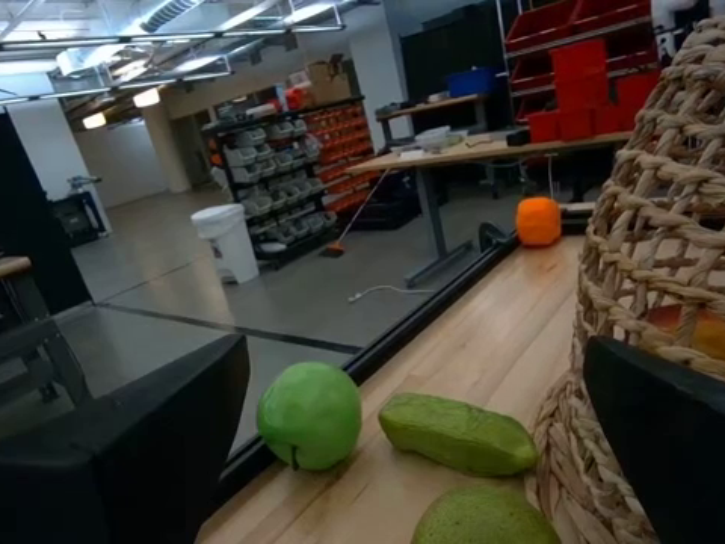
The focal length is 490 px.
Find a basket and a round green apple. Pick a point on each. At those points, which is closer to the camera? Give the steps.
Basket: at (713, 156), depth: about 18.1 cm
Round green apple: at (310, 405), depth: about 35.7 cm
Depths: 18.1 < 35.7
Closer to the camera: basket
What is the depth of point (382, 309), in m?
2.77
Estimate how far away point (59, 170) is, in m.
5.09
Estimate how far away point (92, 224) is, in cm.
530.3
